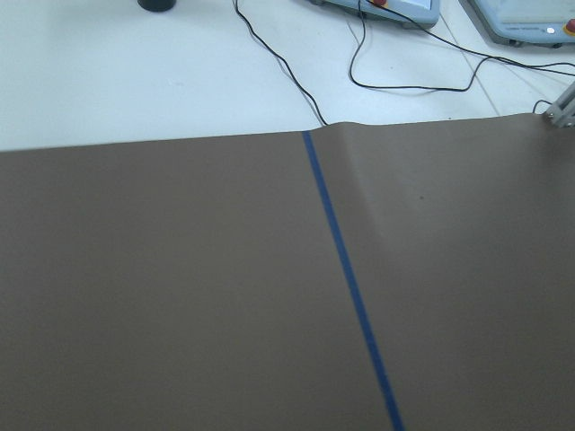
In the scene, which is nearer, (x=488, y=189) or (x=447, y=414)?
(x=447, y=414)

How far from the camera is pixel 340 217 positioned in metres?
0.477

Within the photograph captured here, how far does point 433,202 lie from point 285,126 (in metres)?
0.276

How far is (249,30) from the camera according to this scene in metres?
0.769

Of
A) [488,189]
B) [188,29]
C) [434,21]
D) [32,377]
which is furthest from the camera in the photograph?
[434,21]

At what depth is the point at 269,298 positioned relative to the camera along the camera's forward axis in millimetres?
420

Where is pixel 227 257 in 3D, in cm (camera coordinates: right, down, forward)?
(-6.3, 4.1, 43.5)

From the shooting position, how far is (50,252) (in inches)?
16.25

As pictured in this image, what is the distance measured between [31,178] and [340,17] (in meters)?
0.644

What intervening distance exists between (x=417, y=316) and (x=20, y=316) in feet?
1.253

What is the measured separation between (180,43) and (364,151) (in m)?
0.409

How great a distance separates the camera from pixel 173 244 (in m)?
0.434

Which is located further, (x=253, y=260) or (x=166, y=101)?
(x=166, y=101)

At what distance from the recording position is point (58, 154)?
0.467 m

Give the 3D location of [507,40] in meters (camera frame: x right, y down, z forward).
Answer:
(0.447, -0.362, 0.850)

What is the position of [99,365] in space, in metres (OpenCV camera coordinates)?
(-0.167, 0.131, 0.369)

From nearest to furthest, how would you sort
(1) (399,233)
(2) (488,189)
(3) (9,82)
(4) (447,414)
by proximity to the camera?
(4) (447,414)
(1) (399,233)
(2) (488,189)
(3) (9,82)

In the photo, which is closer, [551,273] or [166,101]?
[551,273]

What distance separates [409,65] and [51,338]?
72.4 cm

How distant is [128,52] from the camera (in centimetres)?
69.7

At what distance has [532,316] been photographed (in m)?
0.449

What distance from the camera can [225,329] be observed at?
0.399 metres

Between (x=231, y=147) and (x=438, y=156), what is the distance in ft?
0.876
